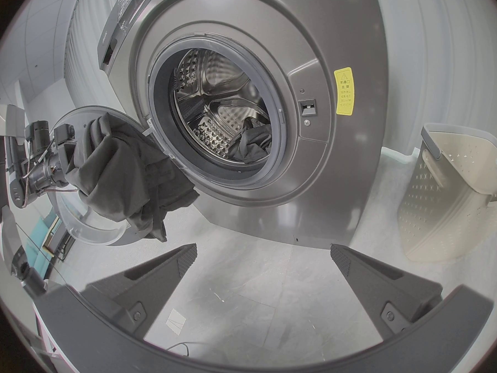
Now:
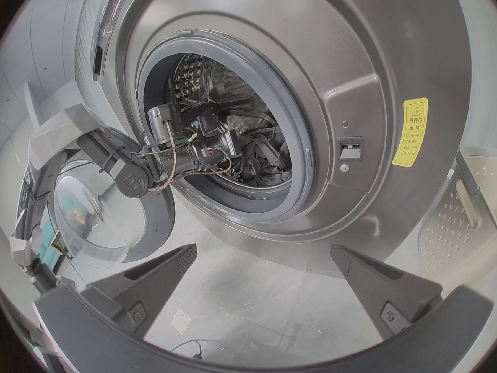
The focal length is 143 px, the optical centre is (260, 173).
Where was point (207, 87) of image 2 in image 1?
[201, 80]
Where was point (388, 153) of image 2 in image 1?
[333, 107]
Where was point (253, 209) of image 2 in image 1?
[242, 177]
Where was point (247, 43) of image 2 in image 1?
[240, 42]
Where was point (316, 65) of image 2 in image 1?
[281, 55]
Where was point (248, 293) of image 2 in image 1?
[240, 270]
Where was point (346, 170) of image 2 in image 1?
[308, 124]
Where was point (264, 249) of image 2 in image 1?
[254, 224]
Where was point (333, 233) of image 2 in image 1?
[309, 187]
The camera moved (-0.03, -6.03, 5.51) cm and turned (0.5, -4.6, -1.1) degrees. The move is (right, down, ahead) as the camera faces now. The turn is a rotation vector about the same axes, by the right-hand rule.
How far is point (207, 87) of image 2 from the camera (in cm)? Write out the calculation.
In image 1: (201, 80)
Lens distortion: too large to triangulate
Depth by eye ~ 45.5 cm
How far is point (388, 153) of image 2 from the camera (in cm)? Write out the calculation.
In image 1: (333, 107)
Lens distortion: too large to triangulate
Depth by eye ~ 9.0 cm
